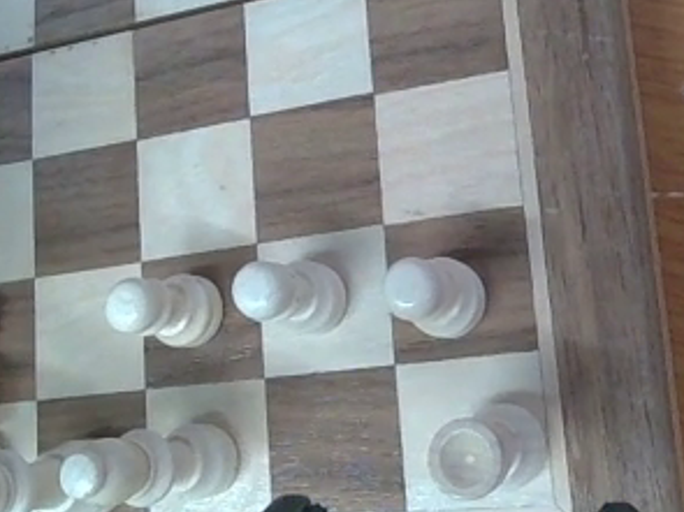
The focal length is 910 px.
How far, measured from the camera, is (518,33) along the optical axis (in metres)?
0.188

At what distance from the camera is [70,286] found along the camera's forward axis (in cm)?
22.6

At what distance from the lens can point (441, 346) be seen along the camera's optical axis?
187 millimetres

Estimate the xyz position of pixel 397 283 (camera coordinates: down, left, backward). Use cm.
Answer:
(0.5, -1.0, -16.4)

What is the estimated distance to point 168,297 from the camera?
0.193m

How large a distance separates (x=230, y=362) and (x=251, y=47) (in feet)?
0.238

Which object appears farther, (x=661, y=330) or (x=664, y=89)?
(x=664, y=89)

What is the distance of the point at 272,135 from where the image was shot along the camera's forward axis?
20.9cm

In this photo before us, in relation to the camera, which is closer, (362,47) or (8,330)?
(362,47)

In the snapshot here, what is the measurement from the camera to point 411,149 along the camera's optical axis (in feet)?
0.638

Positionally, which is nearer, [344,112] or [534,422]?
[534,422]

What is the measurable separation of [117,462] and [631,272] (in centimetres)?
10.3

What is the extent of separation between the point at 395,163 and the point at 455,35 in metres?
0.030

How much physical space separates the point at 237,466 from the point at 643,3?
5.48 inches

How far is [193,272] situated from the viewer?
0.699 ft

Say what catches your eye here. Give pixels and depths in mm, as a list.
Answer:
- cream rook (485, 450): 150 mm

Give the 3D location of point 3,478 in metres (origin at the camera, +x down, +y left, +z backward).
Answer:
(0.043, 0.065, -0.184)

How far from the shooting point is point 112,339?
22.0cm
